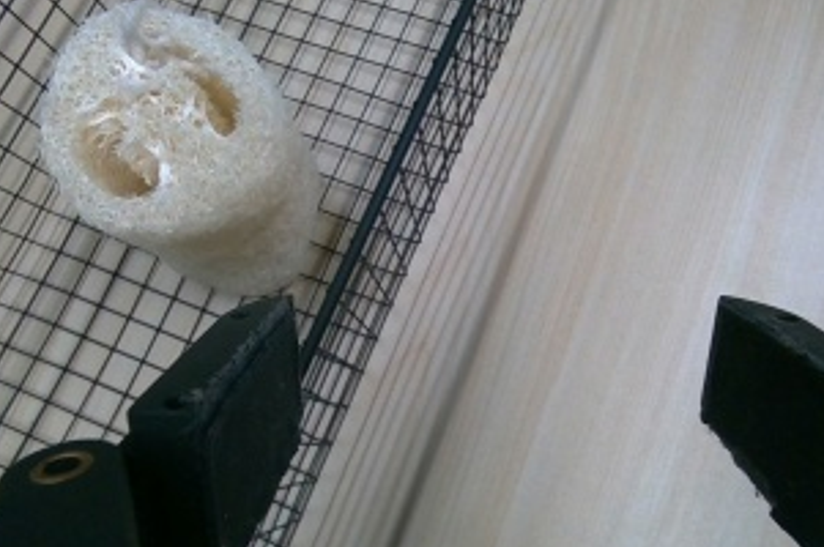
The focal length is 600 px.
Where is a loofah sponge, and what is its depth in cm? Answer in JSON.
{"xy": [176, 151], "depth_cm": 15.4}
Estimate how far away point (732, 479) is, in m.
0.20
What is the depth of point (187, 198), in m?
0.15
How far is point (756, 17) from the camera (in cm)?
24.3
